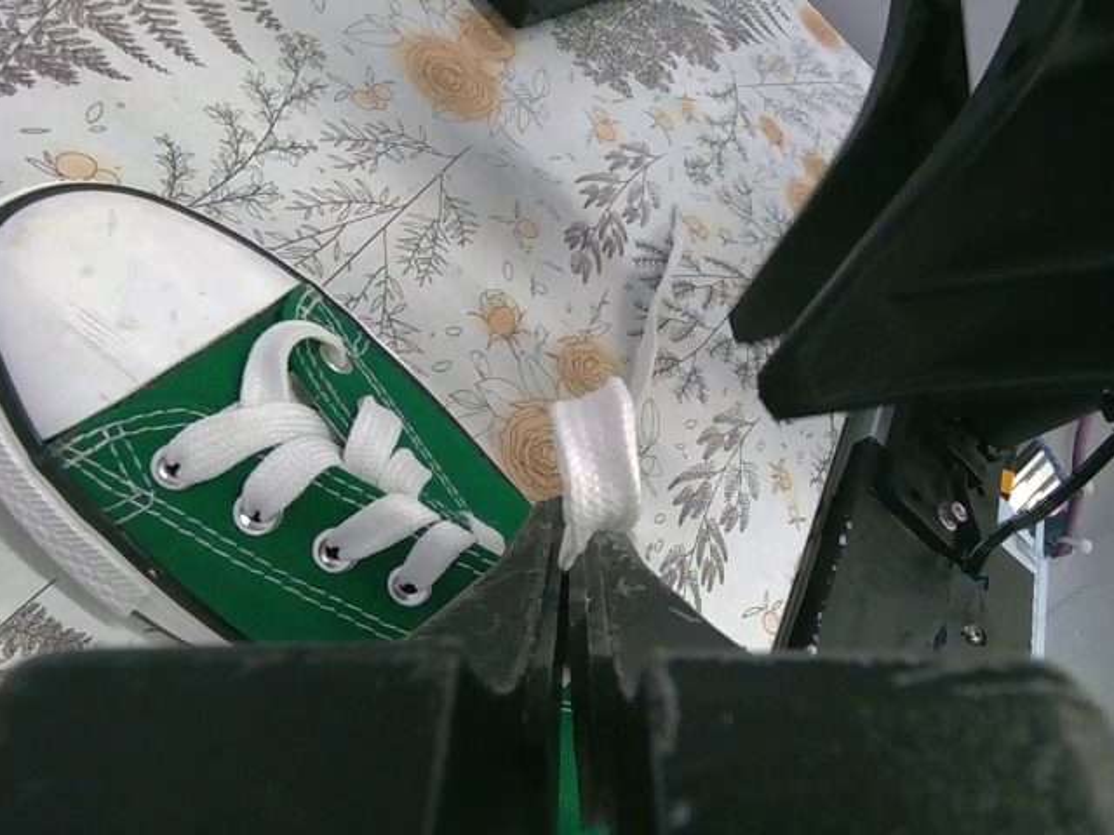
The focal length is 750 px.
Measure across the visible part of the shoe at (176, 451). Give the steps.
Actual size: about 8.7 cm
Endpoints: (66, 571), (323, 293)
Size in the image = sqrt((323 - 66)^2 + (571 - 293)^2) = 379 px
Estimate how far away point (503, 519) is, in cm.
19.5
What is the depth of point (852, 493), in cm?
33.3
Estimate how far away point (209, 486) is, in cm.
15.2
